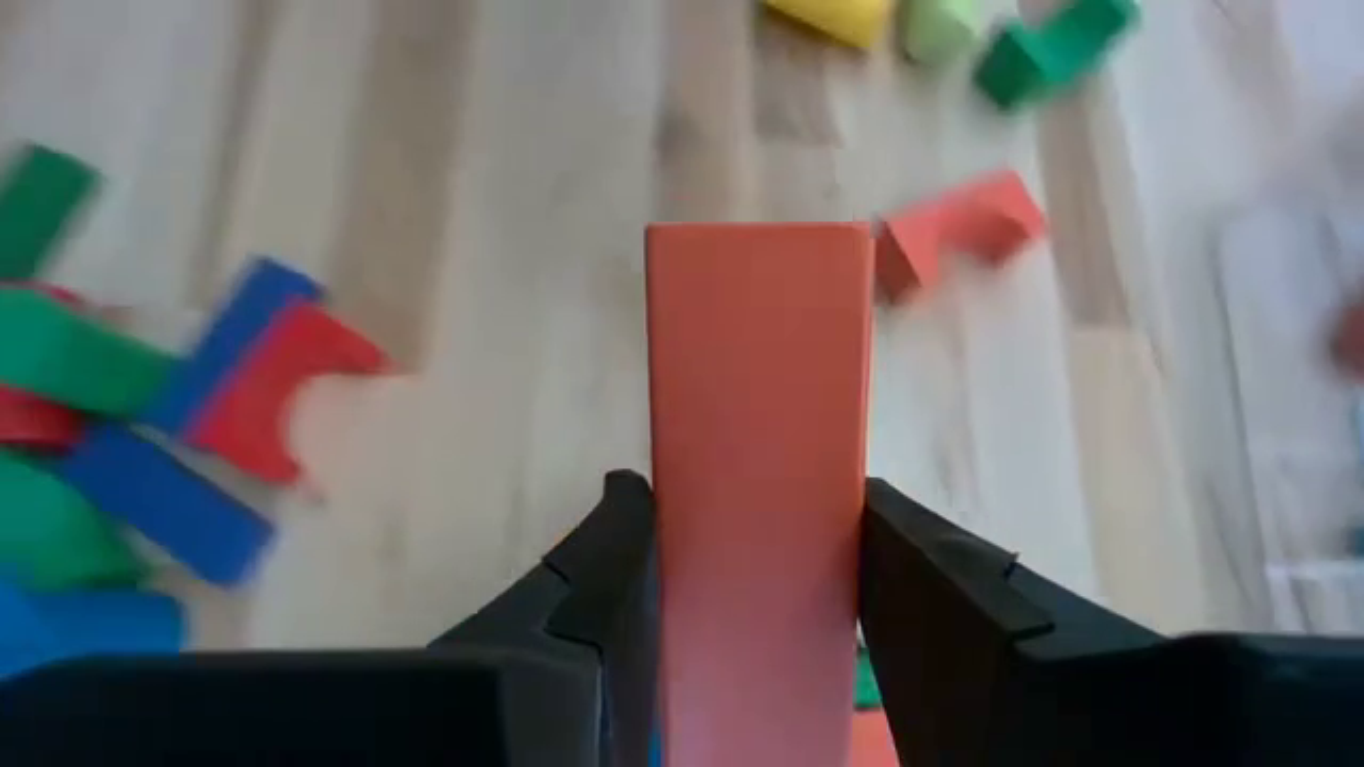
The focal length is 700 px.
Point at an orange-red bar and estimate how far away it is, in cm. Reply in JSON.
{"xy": [759, 286], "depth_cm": 9.0}
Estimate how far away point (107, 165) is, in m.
0.295
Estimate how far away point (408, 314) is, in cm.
28.2
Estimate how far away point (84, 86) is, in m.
0.305
